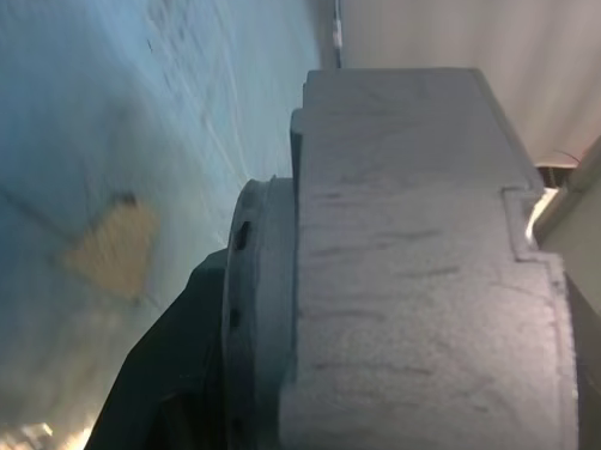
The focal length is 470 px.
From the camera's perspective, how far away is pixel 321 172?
6.4 cm

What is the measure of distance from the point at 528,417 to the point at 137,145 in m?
0.103

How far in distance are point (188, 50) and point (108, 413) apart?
0.400ft

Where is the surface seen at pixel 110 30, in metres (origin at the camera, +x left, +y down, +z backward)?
(0.043, -0.044, -0.109)

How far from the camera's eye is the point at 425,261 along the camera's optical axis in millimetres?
58

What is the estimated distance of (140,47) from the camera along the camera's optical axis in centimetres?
12.3

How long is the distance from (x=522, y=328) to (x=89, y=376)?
0.079 metres

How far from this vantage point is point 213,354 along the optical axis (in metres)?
0.066

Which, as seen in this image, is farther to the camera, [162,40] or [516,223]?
[162,40]

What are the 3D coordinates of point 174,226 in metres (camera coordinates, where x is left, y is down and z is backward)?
(0.036, 0.001, -0.139)

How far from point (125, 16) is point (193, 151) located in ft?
0.156

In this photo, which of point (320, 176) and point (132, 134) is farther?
point (132, 134)

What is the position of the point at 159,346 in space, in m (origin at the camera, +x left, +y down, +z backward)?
(0.021, 0.018, -0.070)

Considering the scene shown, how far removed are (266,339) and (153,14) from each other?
0.104 m

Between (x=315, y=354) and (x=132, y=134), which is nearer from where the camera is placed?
(x=315, y=354)

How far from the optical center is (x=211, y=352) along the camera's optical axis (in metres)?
0.066

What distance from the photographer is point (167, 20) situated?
0.139 metres

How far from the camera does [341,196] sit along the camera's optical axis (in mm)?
62

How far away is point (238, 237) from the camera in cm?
7.6

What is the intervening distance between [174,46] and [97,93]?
0.153ft

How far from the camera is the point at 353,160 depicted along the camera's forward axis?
0.065 meters
